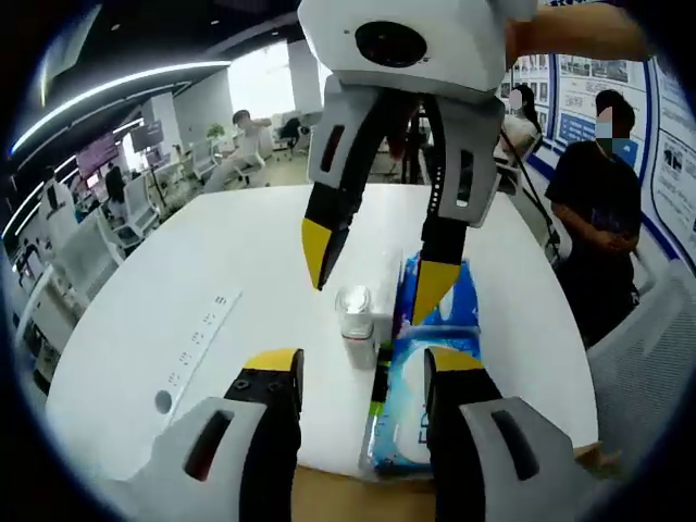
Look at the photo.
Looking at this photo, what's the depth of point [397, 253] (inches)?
12.2
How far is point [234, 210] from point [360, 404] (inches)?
25.0
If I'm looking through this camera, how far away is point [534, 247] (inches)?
15.0
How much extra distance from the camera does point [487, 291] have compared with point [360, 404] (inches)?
4.0
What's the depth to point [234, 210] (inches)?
24.7
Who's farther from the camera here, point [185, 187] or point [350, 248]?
point [185, 187]
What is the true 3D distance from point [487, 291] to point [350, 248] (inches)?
9.9
